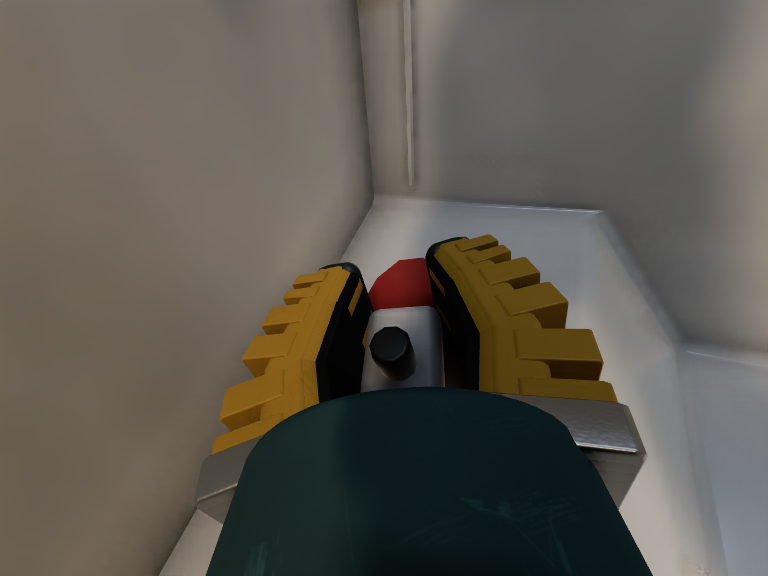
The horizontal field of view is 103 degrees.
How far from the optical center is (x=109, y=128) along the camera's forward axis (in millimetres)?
96

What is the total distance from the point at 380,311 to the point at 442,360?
0.030 m

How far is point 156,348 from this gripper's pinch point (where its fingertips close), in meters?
0.097

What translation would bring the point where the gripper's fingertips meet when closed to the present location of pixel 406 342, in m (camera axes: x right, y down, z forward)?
(0.001, 0.012, -0.027)

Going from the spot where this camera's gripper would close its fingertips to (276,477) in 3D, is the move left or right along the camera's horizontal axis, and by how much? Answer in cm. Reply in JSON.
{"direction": "left", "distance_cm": 2.1}

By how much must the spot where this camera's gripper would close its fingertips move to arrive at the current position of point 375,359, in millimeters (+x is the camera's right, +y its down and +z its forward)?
(-9, 17, -27)

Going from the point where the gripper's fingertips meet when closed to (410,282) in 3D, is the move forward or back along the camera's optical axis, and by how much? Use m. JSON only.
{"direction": "forward", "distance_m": 0.029}

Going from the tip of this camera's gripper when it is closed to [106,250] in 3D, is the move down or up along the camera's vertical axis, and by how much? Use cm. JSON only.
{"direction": "up", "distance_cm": 1.7}

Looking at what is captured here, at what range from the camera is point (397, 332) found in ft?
0.307

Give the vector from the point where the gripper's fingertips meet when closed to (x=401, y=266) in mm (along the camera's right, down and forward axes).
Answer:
(3, -16, 37)

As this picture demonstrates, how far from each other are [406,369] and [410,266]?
0.226ft

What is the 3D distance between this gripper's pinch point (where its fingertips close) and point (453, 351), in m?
0.030

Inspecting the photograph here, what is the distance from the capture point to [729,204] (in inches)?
6.77

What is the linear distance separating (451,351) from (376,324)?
0.105ft

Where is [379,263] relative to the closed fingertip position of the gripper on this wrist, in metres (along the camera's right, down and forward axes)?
(-0.009, -0.022, 0.098)

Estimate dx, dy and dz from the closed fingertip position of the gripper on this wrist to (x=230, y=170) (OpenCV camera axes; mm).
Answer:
(-75, -58, 19)

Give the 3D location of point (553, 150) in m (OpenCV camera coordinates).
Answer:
(0.108, -0.088, 0.194)

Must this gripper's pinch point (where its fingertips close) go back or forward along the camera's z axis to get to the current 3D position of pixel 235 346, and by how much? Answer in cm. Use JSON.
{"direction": "forward", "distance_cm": 3.6}

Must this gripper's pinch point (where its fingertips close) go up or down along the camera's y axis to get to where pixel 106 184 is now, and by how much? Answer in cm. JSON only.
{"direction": "up", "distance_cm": 3.8}

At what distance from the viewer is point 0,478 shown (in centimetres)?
8.6
